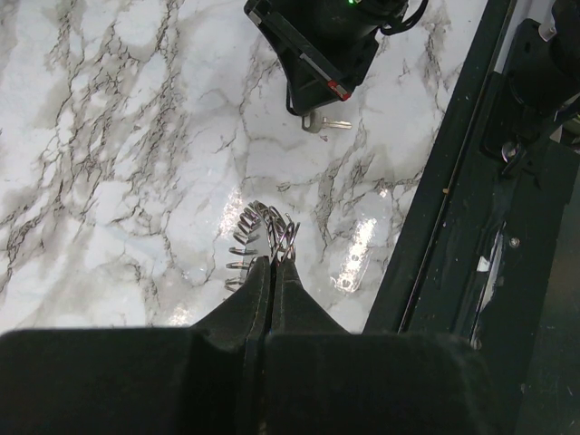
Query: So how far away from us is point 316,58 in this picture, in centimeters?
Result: 24.9
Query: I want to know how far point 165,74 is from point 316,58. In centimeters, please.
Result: 18.3
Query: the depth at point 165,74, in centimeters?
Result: 35.5
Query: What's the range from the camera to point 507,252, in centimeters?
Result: 36.0
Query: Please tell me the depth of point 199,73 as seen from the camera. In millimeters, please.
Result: 360
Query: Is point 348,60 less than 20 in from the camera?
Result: Yes.
